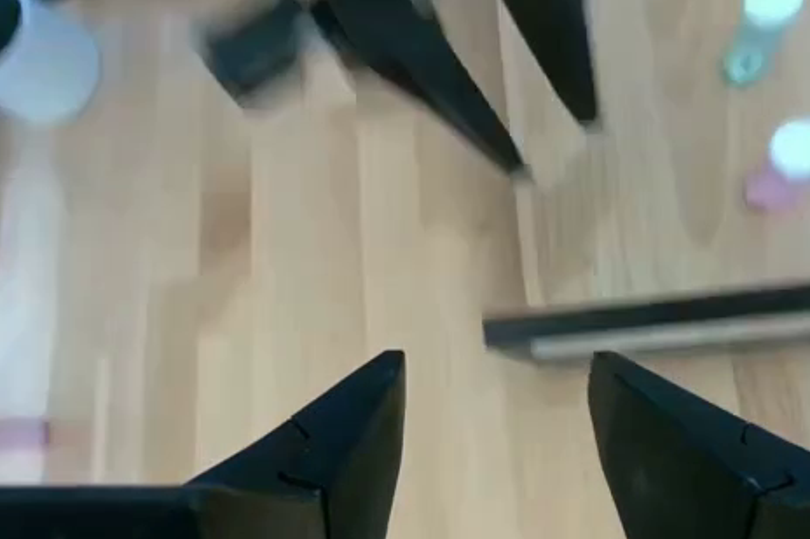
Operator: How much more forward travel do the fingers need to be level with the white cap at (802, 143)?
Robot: 17.2 cm
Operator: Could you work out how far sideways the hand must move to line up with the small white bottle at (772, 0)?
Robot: 15.2 cm right
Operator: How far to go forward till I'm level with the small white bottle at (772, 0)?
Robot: 21.4 cm
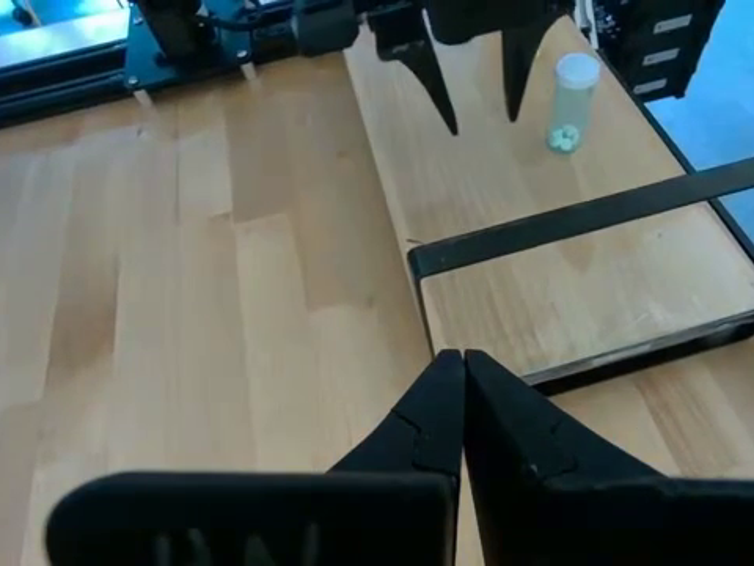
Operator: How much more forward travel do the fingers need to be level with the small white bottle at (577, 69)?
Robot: 24.2 cm
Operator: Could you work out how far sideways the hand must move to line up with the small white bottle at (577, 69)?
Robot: 8.8 cm right
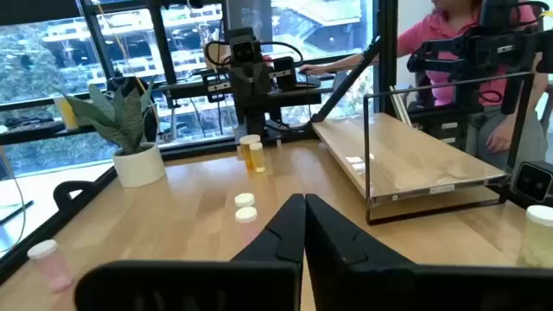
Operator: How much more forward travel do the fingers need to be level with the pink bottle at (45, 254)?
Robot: 16.7 cm
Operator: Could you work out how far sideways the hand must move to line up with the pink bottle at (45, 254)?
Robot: 28.3 cm left
